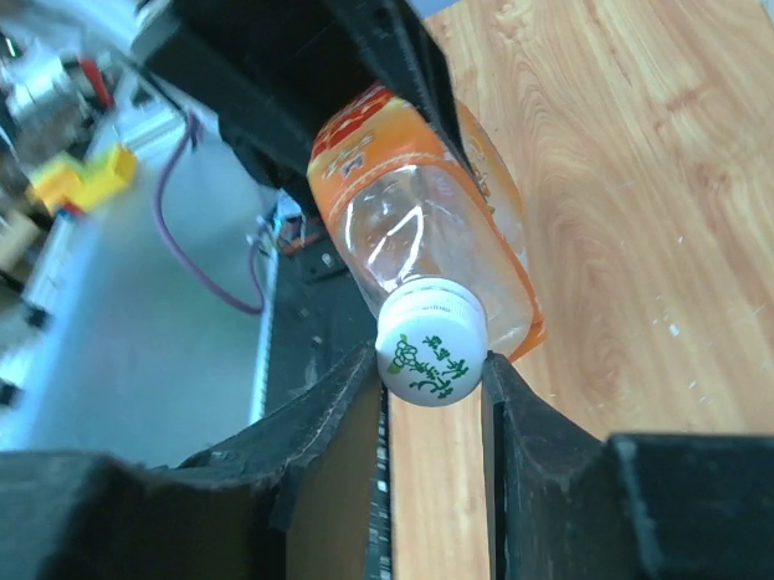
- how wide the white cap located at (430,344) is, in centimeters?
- roughly 2.9 centimeters
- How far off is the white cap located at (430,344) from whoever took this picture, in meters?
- Approximately 0.136 meters.
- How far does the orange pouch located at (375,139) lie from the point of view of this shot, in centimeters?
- Close to 17.8 centimeters.
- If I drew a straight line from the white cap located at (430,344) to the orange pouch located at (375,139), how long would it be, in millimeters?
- Close to 79 millimeters.
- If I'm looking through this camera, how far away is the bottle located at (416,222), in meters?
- 0.162 meters from the camera.
